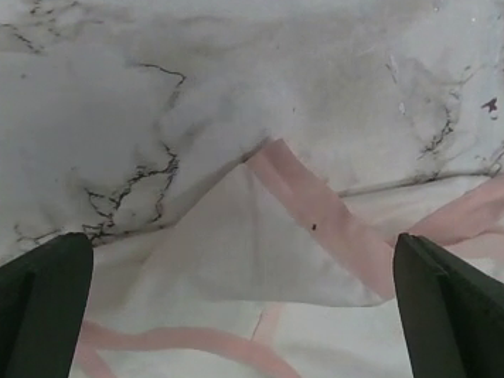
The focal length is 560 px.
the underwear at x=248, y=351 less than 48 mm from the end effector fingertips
Nope
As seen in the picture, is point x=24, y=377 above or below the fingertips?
Below
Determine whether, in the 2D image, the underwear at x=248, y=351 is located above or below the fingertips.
Below
